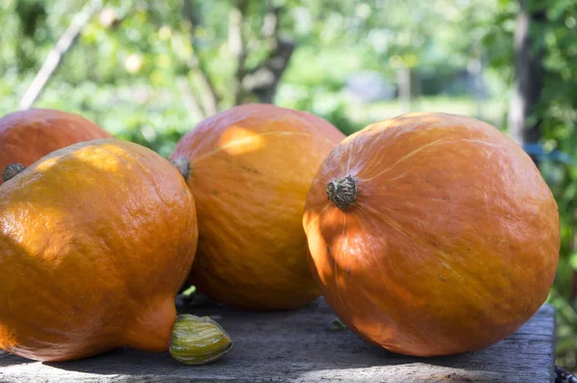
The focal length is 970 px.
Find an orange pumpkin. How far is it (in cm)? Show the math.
Position in the image: (432, 234)
Edges: (309, 193), (553, 274)
Size in the image = √((553 − 309)² + (274 − 193)²) = 257 px
Real size ≈ 19.0 cm
Depth = focal length × real size / size in the image = 970 × 19.0 / 257 = 71.7 cm
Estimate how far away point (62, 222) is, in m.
0.698
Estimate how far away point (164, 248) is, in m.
0.741
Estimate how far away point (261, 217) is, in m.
0.836
